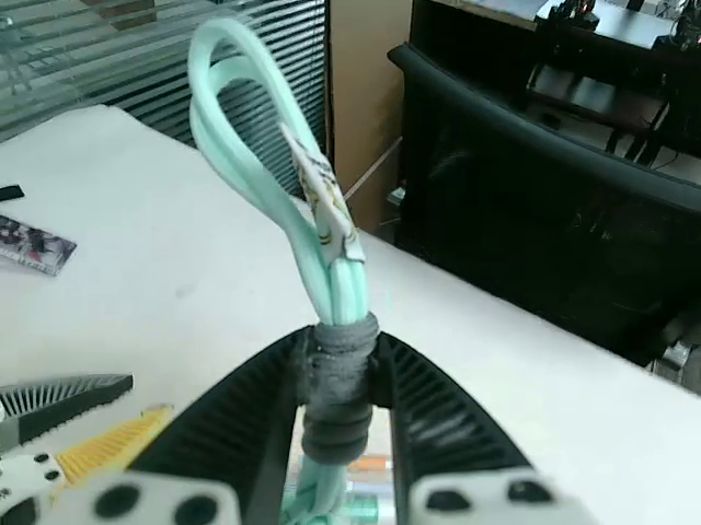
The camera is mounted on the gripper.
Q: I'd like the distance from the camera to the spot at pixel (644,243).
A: 58.3 cm
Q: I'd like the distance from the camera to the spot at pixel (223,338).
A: 48.2 cm
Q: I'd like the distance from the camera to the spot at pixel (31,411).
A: 23.2 cm
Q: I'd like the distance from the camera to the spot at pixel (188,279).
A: 52.8 cm
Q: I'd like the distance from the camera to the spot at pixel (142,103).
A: 83.1 cm
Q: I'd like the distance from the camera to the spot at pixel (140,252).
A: 54.4 cm
